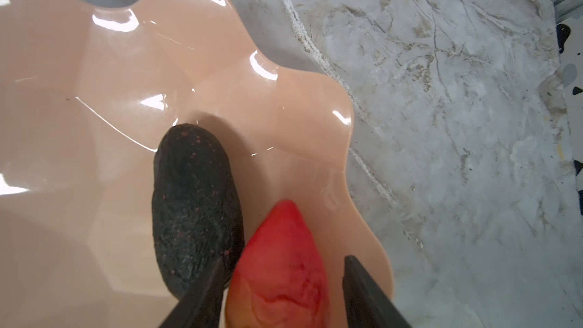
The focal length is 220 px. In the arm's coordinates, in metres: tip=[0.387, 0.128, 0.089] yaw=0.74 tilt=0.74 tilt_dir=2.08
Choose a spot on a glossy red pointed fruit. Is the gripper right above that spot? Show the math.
Glossy red pointed fruit: at (281, 274)
Going straight down, the gripper lands at: (280, 264)
Offset right in the picture ≈ 0.000 m
Offset up in the picture ≈ -0.003 m
Picture right, in the arm's axes = (cos(yaw), sin(yaw)) = (cos(0.74), sin(0.74)) = (0.738, 0.674)
Picture up, in the arm's axes = (-sin(yaw), cos(yaw)) = (-0.674, 0.738)
Move = offset right · picture right + offset up · picture up = 0.000 · (0.738, 0.674) + (-0.003) · (-0.674, 0.738) = (0.002, -0.002) m
New position = tip + move = (0.387, 0.128) + (0.002, -0.002) = (0.389, 0.126) m
Length of the move = √(0.002² + (-0.002)²) = 0.003 m
Lined up (within 0.02 m)? 0.003 < 0.02, so yes
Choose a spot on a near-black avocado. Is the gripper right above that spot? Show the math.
Near-black avocado: at (195, 213)
Going straight down, the gripper lands at: (280, 264)
Offset right in the picture ≈ -0.040 m
Offset up in the picture ≈ 0.020 m
Picture right, in the arm's axes = (cos(yaw), sin(yaw)) = (cos(0.74), sin(0.74)) = (0.738, 0.674)
Picture up, in the arm's axes = (-sin(yaw), cos(yaw)) = (-0.674, 0.738)
Move = offset right · picture right + offset up · picture up = -0.040 · (0.738, 0.674) + 0.020 · (-0.674, 0.738) = (-0.043, -0.012) m
New position = tip + move = (0.387, 0.128) + (-0.043, -0.012) = (0.344, 0.116) m
Length of the move = √((-0.043)² + (-0.012)²) = 0.045 m
Lined up (within 0.02 m)? 0.045 ≥ 0.02, so no
